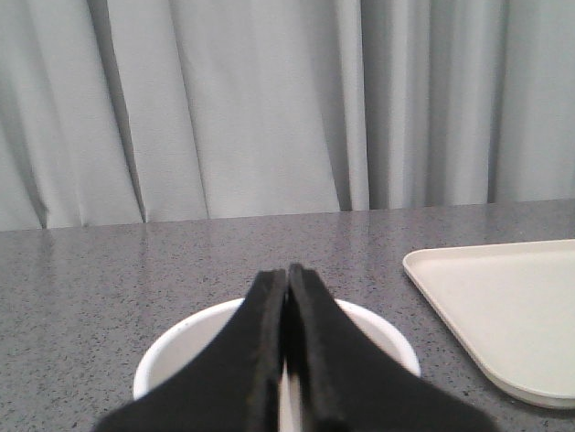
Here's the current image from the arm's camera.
**Question:** What's the depth to the spot at pixel <104, 158>, in centimeters? Roughly is fine.
**Answer:** 60 centimeters.

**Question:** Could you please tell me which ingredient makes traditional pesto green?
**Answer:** Fresh basil.

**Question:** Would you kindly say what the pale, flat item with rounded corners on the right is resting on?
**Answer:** It is resting on the grey speckled surface.

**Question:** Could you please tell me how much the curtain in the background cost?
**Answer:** I'm sorry, but the photo can't show what the curtain cost.

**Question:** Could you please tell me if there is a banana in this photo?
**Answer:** No, there isn't.

**Question:** Need the farther of the point seen at <180, 349> and the spot at pixel <214, 105> from the camera.
**Answer:** The spot at pixel <214, 105>.

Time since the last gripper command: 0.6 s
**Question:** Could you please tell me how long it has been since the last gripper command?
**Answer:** It has been 0.6 s since the last gripper command.

